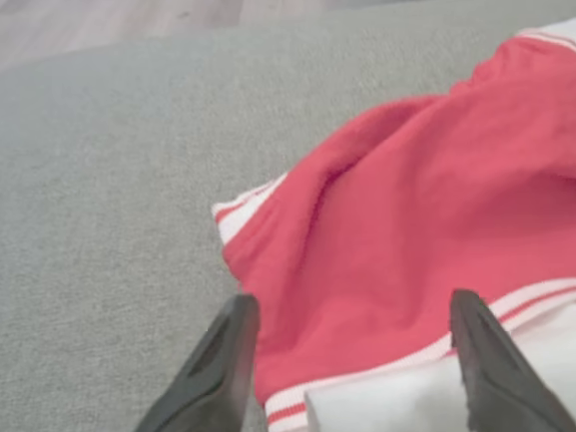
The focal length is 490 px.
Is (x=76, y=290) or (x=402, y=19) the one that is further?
(x=402, y=19)

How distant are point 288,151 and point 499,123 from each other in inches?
4.16

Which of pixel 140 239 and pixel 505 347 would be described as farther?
pixel 140 239

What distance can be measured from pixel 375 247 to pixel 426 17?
0.237 metres

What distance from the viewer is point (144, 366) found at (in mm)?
179

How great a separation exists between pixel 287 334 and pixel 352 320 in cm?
2.2

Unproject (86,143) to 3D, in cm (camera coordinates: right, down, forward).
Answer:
(-11.1, -4.0, 29.1)

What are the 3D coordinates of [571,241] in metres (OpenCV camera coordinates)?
(0.098, 0.009, 0.158)

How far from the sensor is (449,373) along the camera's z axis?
107 mm

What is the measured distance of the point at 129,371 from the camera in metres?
0.179

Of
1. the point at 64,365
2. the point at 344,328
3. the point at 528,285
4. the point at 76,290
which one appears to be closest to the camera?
the point at 528,285

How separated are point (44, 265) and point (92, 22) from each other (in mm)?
1347

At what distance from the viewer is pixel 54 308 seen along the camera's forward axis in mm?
207

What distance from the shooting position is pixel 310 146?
0.247 metres

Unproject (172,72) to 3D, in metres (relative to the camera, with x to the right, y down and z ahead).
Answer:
(-0.073, -0.092, 0.336)

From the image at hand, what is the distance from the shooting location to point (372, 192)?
16.9 cm

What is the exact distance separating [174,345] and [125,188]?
3.95 inches

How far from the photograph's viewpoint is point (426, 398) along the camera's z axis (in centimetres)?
10.3

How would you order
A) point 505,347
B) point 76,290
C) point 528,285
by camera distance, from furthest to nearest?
point 76,290 > point 528,285 > point 505,347

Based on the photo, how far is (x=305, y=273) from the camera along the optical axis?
166 mm

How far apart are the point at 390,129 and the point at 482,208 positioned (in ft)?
0.145

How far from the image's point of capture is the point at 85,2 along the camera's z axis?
1517 millimetres

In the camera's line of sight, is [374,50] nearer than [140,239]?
No
